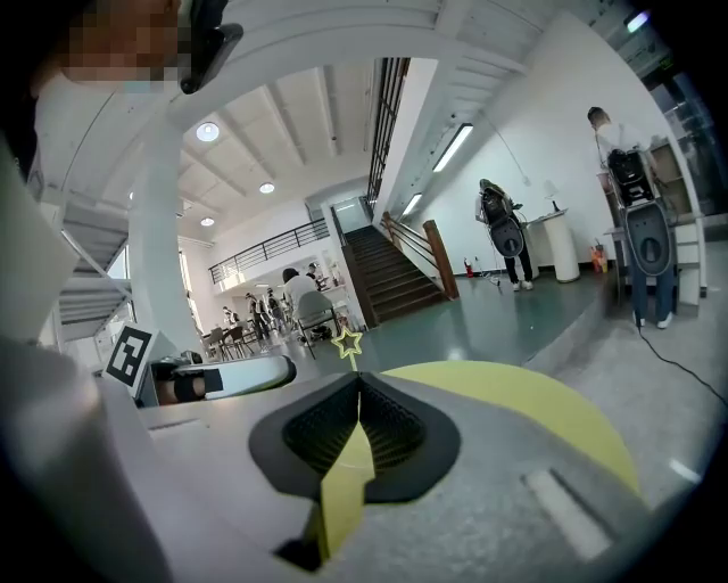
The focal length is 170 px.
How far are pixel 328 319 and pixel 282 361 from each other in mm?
2021

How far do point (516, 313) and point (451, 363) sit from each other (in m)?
1.453

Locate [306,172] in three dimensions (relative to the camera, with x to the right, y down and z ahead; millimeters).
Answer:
(-2249, -4708, 6104)

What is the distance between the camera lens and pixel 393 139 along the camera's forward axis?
7.116 ft

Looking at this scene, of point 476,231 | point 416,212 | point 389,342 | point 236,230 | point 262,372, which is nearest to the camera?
point 262,372

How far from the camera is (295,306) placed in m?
1.890

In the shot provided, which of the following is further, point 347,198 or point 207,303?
point 347,198

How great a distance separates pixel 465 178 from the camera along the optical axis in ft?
8.437

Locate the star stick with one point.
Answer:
(345, 342)

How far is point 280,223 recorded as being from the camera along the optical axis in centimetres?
627.9

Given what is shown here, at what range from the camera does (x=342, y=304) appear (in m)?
2.635

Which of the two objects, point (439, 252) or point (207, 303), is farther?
point (207, 303)

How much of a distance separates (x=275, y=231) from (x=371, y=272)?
4885 millimetres

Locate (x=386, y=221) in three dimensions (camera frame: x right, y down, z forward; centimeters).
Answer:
(64.4, -173.0, 431.0)

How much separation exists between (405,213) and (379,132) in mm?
2255

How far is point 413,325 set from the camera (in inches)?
78.53

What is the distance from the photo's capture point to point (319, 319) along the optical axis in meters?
2.084

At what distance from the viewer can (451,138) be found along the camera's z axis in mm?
2097
